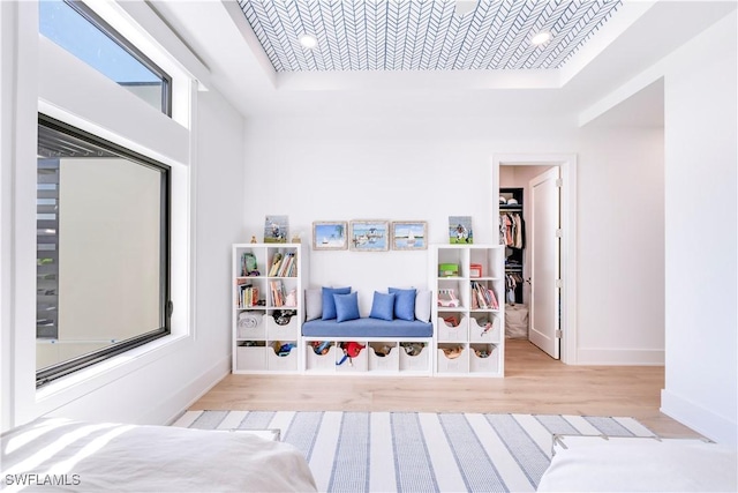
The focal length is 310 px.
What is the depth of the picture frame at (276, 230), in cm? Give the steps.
Opposite edges: (276, 215), (276, 243)
Real span ≈ 30.0 cm
Span in the image = 243 - 215 = 28 px
Distance = focal length × real span / span in the image = 310 × 30.0 / 28 = 332.1 cm
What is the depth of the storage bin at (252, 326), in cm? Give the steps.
Opposite edges: (235, 325), (265, 325)
Real span ≈ 29.5 cm
Span in the image = 265 - 235 = 30 px
Distance = focal length × real span / span in the image = 310 × 29.5 / 30 = 304.8 cm
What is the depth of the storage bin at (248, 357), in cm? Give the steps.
Opposite edges: (235, 355), (266, 355)
Real span ≈ 30.0 cm
Span in the image = 266 - 235 = 31 px
Distance = focal length × real span / span in the image = 310 × 30.0 / 31 = 300.0 cm
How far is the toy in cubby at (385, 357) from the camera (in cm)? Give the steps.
Opposite edges: (368, 356), (399, 356)
Real span ≈ 30.8 cm
Span in the image = 399 - 368 = 31 px
Distance = focal length × real span / span in the image = 310 × 30.8 / 31 = 308.0 cm
